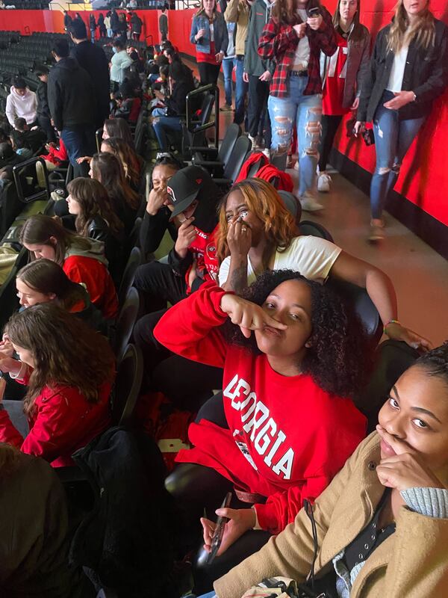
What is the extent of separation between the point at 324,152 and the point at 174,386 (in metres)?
3.39

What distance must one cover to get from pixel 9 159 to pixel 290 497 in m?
4.76

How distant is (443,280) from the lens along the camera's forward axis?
9.62 feet

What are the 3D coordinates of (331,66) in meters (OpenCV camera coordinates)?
(0.92, -2.00, 3.91)

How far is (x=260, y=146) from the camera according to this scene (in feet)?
16.5

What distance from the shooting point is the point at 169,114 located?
555cm

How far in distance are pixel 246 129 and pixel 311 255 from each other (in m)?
4.82

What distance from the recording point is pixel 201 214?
2068 millimetres

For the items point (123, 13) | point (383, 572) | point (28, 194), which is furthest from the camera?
point (123, 13)

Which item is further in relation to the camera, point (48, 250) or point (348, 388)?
point (48, 250)

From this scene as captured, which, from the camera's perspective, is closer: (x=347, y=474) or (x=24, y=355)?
(x=347, y=474)

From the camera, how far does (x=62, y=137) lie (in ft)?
14.1

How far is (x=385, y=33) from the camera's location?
116 inches

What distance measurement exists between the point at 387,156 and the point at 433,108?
1.44 ft

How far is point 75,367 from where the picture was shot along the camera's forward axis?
4.81 ft

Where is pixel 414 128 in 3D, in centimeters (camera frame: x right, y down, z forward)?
(128, -115, 305)

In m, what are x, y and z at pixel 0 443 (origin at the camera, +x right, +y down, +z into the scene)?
(-0.57, 0.37, 1.16)

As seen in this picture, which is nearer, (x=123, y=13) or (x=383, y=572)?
(x=383, y=572)

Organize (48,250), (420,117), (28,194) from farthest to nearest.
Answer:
(28,194) → (420,117) → (48,250)

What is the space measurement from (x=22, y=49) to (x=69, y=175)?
1434 cm

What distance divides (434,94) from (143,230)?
79.7 inches

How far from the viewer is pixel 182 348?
1.46 meters

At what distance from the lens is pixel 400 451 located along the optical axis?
0.83m
